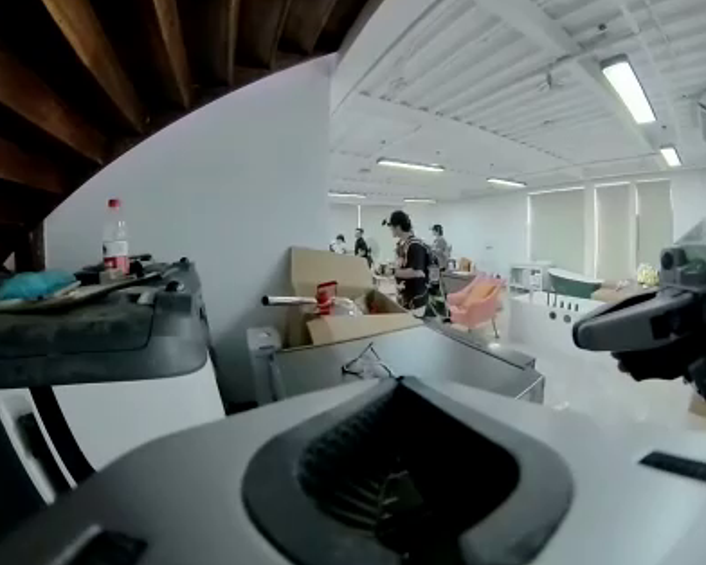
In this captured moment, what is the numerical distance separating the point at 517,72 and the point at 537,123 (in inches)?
50.32

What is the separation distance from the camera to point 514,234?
18.712 ft

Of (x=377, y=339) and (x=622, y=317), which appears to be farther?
(x=377, y=339)

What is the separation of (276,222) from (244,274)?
388 millimetres

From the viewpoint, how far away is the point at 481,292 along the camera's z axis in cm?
367.4

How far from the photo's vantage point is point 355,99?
7.748 feet

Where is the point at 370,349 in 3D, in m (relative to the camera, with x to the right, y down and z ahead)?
(0.051, 0.213, 0.849)

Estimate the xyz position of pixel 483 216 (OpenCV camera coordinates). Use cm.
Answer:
(327.8, -163.0, 618.5)

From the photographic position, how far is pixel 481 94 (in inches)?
83.87

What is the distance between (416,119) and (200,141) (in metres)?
2.367

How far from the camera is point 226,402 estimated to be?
1748mm

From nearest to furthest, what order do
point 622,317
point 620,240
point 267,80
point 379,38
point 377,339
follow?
point 622,317, point 377,339, point 379,38, point 267,80, point 620,240

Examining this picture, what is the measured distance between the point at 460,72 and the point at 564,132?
211.1 cm

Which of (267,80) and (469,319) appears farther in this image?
(469,319)

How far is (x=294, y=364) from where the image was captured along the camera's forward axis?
2.556 ft

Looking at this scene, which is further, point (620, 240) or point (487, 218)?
point (487, 218)

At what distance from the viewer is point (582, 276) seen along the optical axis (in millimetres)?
4614

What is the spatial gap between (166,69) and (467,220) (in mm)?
6770

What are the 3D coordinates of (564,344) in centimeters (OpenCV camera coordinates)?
(262.5, 86.6, 281.2)

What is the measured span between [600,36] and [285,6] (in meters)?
2.082

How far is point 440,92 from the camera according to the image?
2217 millimetres

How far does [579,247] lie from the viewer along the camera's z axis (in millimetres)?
4759

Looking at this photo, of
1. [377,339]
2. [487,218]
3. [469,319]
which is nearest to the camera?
[377,339]
